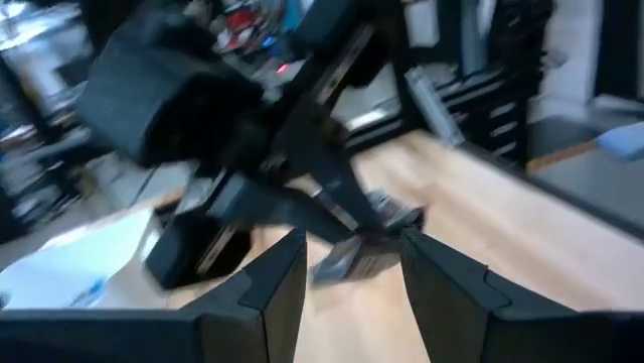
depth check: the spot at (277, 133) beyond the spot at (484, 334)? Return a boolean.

true

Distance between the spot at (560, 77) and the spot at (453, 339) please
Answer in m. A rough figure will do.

2.95m

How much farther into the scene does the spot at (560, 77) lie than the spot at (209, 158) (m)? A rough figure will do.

2.18m

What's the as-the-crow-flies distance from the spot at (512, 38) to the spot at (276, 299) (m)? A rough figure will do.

0.70m

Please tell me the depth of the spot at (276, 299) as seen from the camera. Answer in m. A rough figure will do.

0.07m

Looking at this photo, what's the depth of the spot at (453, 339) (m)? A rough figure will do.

0.07m

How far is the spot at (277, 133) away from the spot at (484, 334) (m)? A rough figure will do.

0.13m

